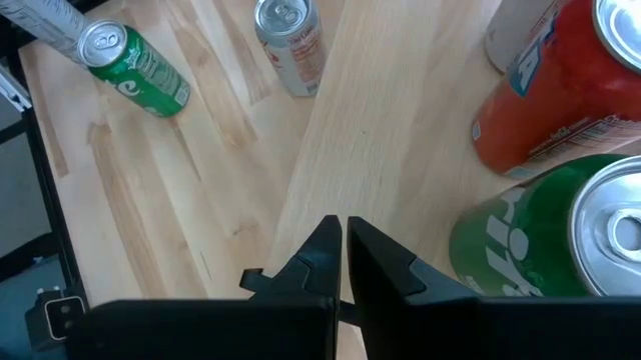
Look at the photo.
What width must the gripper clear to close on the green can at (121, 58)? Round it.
6 centimetres.

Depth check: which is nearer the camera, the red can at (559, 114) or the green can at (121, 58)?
The red can.

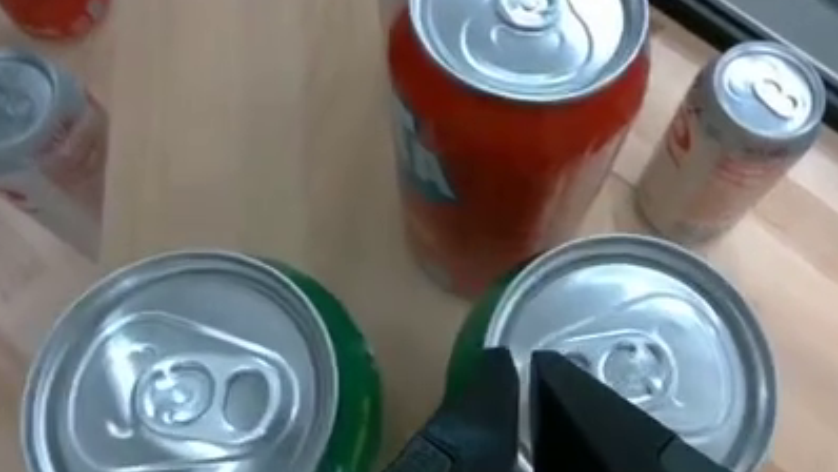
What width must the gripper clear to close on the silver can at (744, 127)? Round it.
6 centimetres.

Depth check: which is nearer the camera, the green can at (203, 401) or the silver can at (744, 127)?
The green can.

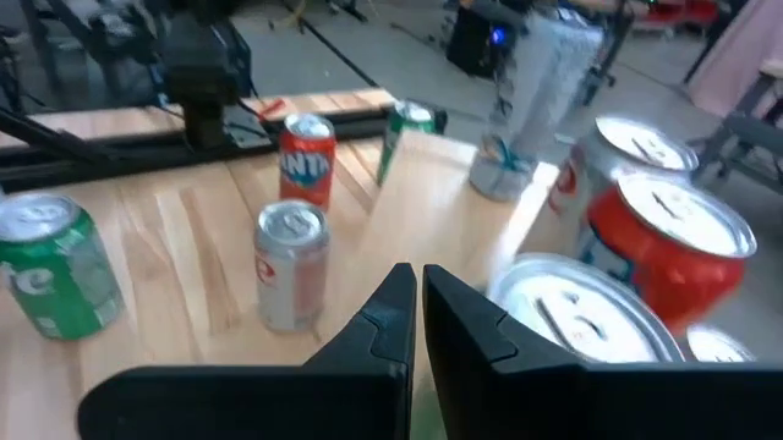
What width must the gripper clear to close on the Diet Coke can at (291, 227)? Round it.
6 centimetres.

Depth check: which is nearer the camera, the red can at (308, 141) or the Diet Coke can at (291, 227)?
The Diet Coke can.

